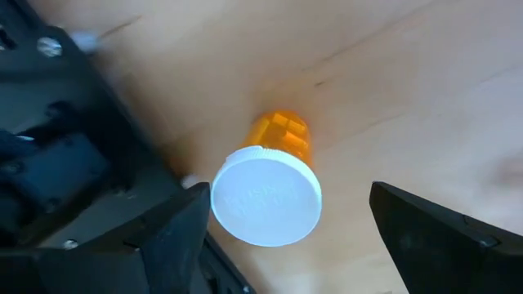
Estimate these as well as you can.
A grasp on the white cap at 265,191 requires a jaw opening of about 4.0 centimeters.
